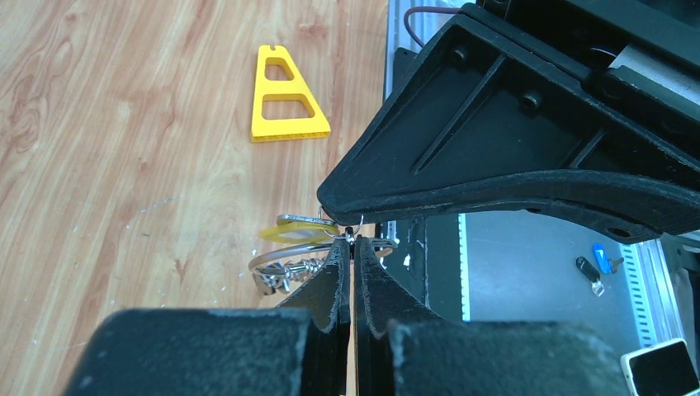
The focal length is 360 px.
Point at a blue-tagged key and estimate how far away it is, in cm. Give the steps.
Location: (598, 252)
Edges: (596, 244), (607, 273)
Size in the image = √((607 - 596)² + (273 - 244)²) = 31 px
Actual size ≈ 4.9 cm
Depth = focal length · actual size / size in the image = 360 · 4.9 / 31 = 56.9 cm
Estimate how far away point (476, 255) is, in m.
0.487
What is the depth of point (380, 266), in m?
0.111
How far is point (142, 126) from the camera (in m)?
0.369
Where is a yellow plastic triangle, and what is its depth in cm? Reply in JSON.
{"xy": [273, 90], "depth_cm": 43.1}
